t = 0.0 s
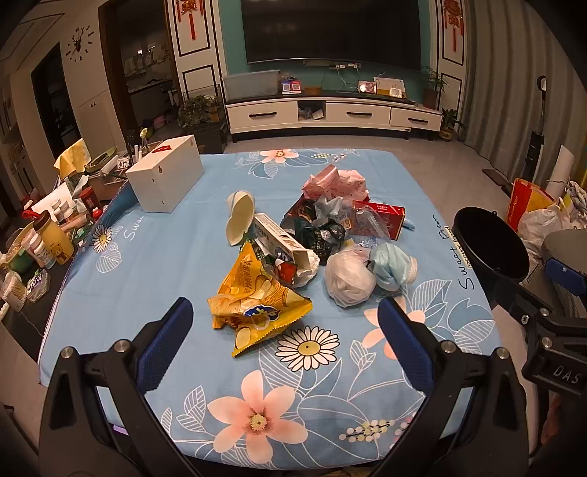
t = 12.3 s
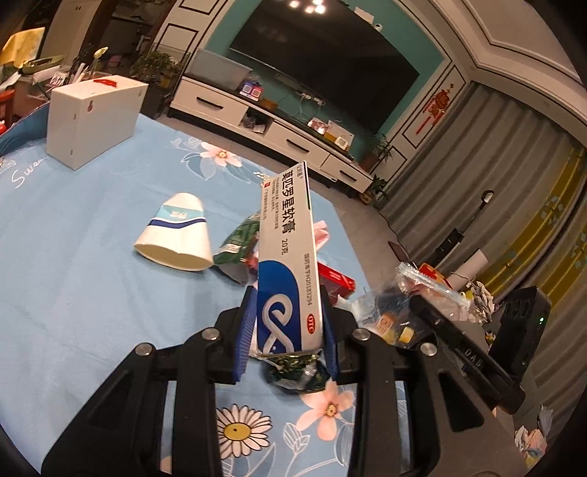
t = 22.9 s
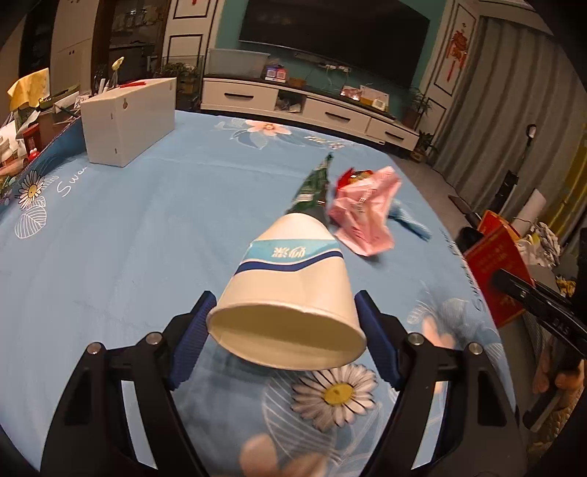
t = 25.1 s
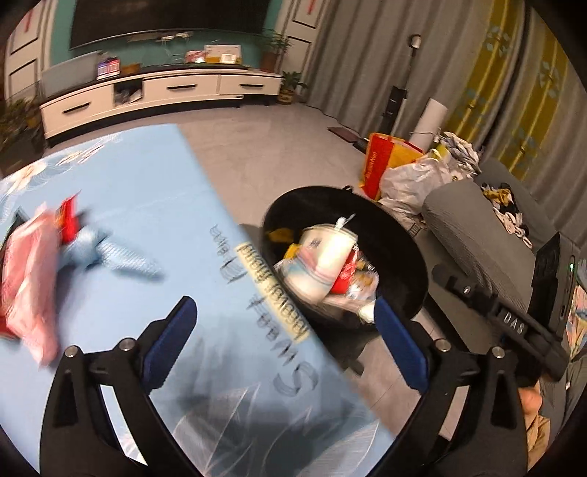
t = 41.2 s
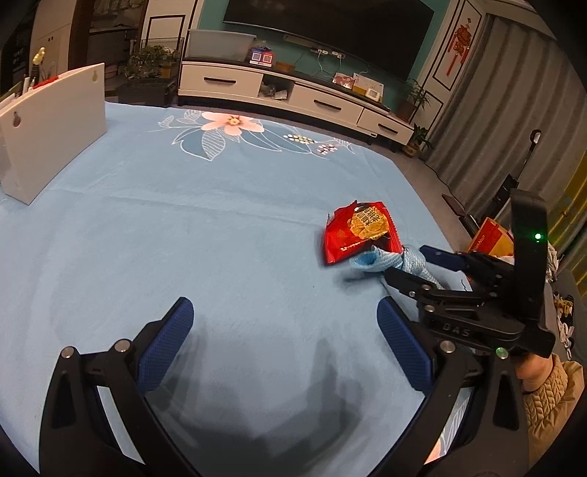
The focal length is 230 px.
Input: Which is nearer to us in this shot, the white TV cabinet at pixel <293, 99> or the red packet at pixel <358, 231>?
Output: The red packet.
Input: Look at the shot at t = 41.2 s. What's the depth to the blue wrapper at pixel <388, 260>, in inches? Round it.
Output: 7 inches.
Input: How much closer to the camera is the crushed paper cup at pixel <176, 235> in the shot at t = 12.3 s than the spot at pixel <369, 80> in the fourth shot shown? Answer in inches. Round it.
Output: 54 inches.
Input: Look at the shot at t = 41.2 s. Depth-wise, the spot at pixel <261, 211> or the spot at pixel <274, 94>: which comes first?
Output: The spot at pixel <261, 211>.
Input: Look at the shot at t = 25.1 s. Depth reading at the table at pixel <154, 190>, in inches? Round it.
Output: 10 inches.
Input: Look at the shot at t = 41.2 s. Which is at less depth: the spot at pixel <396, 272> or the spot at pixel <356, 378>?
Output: The spot at pixel <356, 378>.
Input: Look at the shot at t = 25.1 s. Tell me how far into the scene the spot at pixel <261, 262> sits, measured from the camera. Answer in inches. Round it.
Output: 9 inches.
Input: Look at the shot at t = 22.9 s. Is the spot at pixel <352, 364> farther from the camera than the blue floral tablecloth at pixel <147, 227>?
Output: No.
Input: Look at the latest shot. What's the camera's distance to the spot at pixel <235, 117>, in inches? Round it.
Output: 14 inches.
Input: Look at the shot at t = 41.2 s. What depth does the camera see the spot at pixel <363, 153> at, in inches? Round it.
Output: 16 inches.
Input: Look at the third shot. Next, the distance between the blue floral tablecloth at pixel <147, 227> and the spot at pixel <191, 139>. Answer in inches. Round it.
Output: 10 inches.
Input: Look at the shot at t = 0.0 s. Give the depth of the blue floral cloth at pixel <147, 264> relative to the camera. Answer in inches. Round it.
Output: 14 inches.
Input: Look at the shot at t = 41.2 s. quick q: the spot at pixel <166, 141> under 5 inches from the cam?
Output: No.
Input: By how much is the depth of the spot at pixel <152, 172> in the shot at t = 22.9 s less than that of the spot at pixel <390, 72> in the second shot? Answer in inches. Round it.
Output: 52 inches.
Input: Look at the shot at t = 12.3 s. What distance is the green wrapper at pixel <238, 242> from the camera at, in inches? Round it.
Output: 11 inches.
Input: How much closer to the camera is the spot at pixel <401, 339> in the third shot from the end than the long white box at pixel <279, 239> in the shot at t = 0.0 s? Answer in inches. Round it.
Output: 8 inches.
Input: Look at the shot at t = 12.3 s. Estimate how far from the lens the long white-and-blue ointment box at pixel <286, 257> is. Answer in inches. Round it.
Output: 5 inches.
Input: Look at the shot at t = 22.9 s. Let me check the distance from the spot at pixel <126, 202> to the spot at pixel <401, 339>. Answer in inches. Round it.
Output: 12 inches.
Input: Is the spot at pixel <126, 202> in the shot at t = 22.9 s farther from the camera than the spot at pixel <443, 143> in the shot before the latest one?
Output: No.
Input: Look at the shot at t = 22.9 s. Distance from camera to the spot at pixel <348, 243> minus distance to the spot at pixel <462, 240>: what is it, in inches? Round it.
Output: -3 inches.
